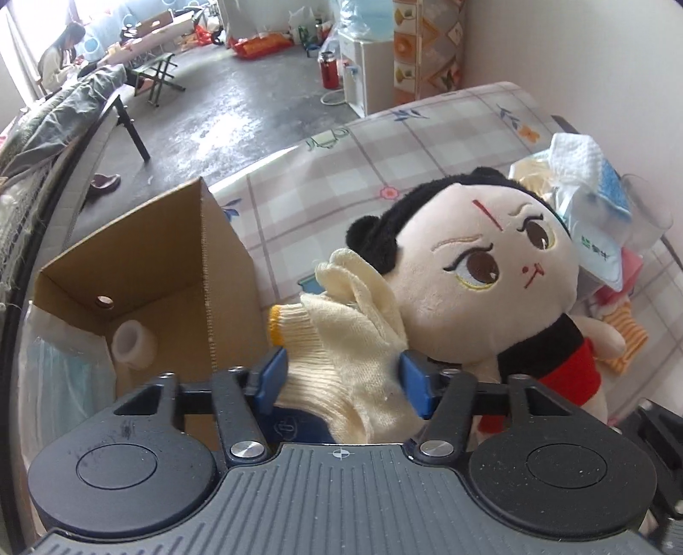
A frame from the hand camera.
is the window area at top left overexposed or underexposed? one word overexposed
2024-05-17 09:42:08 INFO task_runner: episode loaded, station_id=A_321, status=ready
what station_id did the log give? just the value A_321
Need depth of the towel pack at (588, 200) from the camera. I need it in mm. The camera's distance to the towel pack at (588, 200) comes out to 210 mm.
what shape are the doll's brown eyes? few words round
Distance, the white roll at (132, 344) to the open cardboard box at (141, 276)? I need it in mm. The white roll at (132, 344) and the open cardboard box at (141, 276) sit about 68 mm from each other.
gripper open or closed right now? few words open, around the fabric
